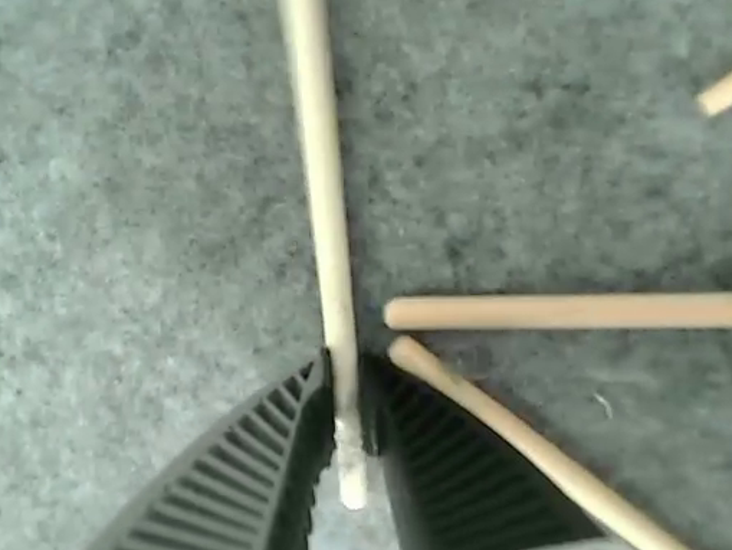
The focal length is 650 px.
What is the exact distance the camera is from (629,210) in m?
0.10

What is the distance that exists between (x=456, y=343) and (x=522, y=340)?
0.038 ft

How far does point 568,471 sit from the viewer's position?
117 mm

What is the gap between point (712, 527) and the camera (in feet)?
0.39

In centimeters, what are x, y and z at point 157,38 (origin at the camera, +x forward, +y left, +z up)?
(10.4, 3.3, 3.7)

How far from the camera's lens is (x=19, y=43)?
0.352ft

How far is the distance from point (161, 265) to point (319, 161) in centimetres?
3.6

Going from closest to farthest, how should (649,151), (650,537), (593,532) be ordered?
(593,532), (649,151), (650,537)

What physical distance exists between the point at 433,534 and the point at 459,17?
0.07 metres

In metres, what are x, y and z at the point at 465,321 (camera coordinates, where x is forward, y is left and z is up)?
(0.111, -0.017, -0.008)

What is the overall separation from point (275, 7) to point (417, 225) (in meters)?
0.04

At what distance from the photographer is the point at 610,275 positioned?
0.11 metres

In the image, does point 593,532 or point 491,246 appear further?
point 491,246

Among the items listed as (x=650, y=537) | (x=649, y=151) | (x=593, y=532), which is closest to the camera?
(x=593, y=532)

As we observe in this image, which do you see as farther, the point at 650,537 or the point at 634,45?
the point at 650,537

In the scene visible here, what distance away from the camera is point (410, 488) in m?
0.09

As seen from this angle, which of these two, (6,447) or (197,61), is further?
(6,447)

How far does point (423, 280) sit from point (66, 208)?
6.4 centimetres

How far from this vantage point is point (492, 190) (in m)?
0.10

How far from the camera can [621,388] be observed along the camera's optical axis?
0.11 meters

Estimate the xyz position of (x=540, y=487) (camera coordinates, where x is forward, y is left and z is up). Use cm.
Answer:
(8.6, -2.3, -2.8)

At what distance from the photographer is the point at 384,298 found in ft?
0.37

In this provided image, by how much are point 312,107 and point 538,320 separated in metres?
0.05
